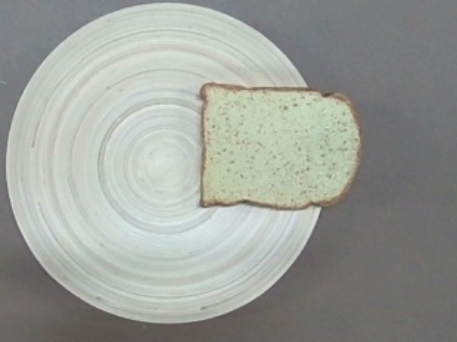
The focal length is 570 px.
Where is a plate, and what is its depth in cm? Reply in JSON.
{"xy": [103, 142], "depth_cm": 55.3}
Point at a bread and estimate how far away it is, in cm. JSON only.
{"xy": [280, 145], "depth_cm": 51.3}
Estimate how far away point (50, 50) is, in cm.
55.0
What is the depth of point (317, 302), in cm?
58.9
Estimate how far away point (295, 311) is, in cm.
59.1
